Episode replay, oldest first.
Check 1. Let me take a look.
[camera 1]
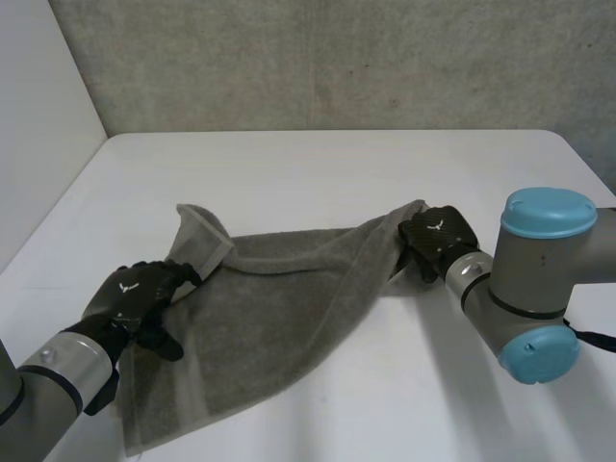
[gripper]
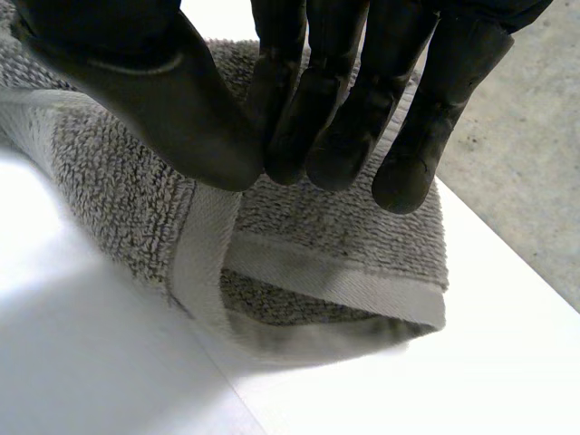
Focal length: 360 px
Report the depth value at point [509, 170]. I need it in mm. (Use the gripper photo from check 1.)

534 millimetres

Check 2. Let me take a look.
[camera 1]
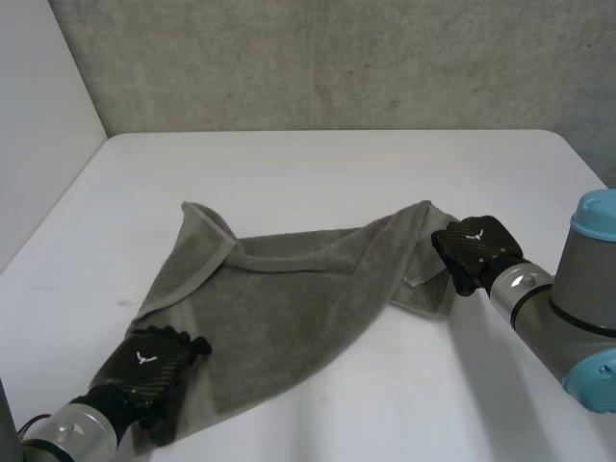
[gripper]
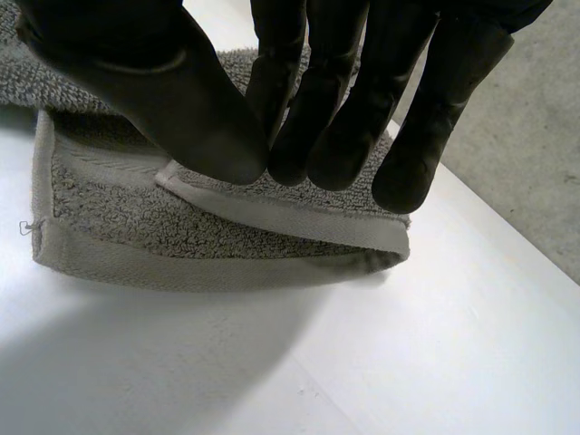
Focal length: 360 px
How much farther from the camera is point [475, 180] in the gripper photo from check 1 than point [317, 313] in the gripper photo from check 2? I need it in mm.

363 millimetres

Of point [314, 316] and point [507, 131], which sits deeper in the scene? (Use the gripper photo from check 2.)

point [507, 131]

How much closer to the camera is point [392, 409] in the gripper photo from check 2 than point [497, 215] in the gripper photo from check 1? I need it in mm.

373 millimetres

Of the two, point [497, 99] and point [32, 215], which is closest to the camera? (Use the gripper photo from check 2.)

point [32, 215]

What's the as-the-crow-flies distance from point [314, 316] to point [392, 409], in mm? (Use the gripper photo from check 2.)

61 millimetres

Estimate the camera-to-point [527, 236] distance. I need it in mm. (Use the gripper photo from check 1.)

539 millimetres

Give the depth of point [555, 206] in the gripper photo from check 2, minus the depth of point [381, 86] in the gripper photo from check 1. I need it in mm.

433 millimetres

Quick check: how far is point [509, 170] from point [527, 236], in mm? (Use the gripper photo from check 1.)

104 millimetres

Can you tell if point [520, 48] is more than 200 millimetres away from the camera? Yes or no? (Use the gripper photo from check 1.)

yes

